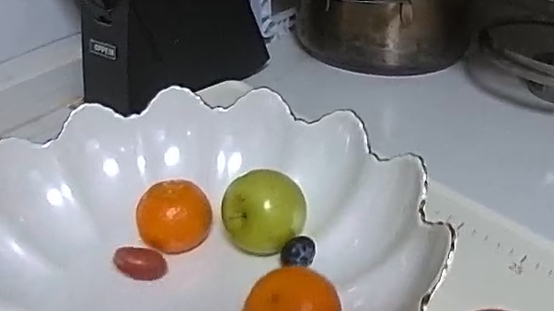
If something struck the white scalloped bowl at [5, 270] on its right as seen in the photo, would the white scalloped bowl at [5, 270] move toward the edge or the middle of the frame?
the edge

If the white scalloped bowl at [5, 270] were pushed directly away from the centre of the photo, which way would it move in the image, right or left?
left

